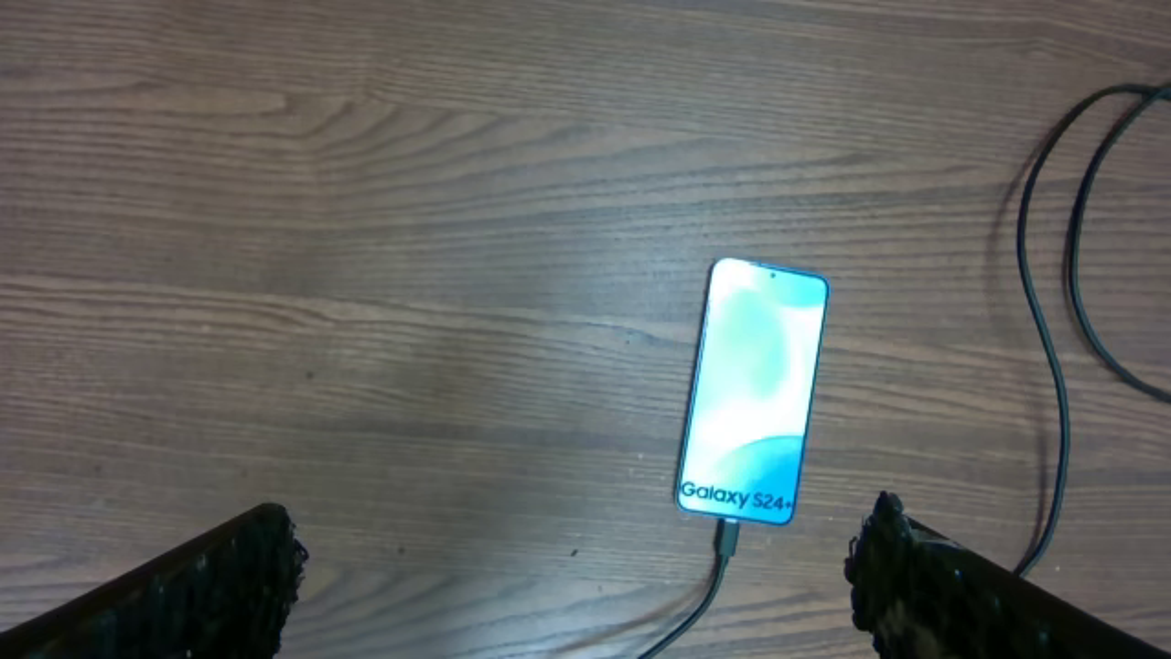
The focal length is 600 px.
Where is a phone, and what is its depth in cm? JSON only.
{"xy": [762, 332], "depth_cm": 37.0}
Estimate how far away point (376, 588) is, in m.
0.357
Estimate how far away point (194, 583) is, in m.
0.073
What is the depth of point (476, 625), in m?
0.361
